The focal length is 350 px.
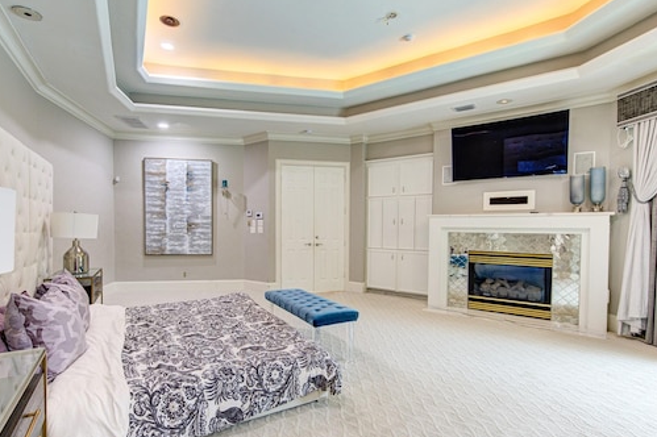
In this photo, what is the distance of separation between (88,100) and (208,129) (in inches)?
64.9

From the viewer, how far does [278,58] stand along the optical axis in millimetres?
4313

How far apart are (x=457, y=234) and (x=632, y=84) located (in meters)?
2.32

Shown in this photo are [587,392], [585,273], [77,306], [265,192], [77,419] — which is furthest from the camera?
[265,192]

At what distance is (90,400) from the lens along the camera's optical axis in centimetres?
152

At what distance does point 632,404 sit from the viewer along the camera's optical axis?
2429 mm

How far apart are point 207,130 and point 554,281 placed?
5062mm

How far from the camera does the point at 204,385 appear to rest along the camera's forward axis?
70.8 inches

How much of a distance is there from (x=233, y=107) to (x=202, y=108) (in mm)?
421

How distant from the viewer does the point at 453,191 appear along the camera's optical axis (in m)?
5.11

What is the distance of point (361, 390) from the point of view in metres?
2.50

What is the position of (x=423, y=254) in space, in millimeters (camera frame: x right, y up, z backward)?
(1414, -560, -5437)

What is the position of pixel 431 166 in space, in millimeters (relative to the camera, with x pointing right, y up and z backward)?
(1521, 770, -5461)

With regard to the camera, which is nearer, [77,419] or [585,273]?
[77,419]

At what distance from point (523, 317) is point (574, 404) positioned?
6.81 feet

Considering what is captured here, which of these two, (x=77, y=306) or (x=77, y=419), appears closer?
(x=77, y=419)

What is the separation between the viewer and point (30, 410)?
1.12 metres

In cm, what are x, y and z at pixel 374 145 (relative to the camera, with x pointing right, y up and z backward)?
(74, 120, -598)

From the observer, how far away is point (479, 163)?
487cm

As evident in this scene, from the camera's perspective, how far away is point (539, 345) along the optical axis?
3555 mm

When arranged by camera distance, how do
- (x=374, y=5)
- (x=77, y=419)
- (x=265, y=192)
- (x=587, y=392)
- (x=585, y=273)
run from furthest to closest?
(x=265, y=192) > (x=585, y=273) > (x=374, y=5) > (x=587, y=392) > (x=77, y=419)

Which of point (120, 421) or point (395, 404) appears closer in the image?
point (120, 421)

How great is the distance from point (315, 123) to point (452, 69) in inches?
74.5
